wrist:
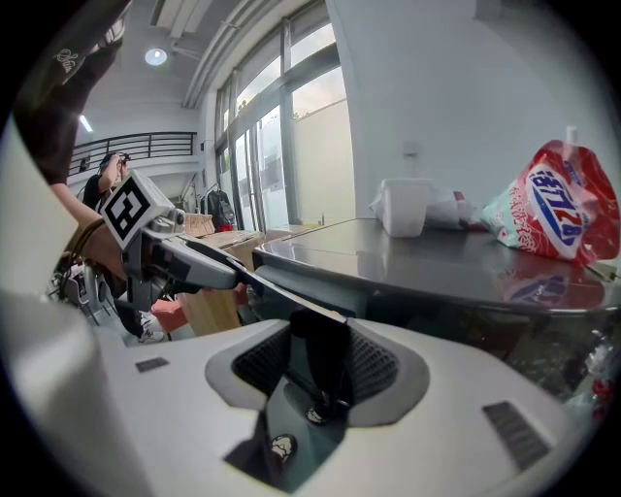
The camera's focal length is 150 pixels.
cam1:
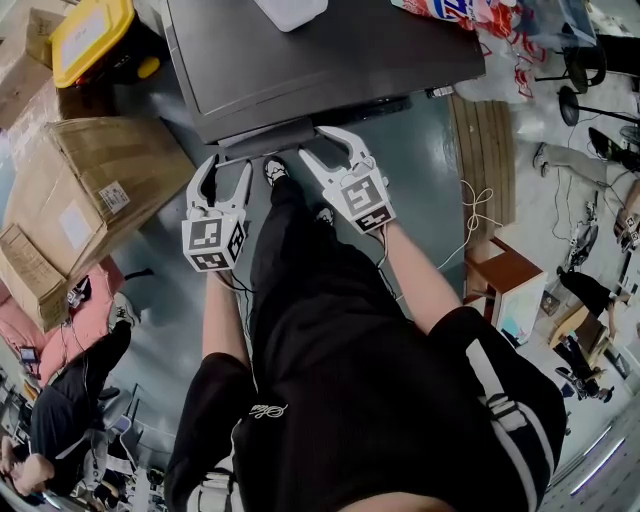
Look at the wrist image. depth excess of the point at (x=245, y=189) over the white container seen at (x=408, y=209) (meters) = 2.16
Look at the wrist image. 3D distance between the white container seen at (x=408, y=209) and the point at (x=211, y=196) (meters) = 3.02
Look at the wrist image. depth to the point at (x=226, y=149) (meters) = 2.61
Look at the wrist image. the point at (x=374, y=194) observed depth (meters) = 0.91
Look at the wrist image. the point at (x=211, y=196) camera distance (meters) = 2.24
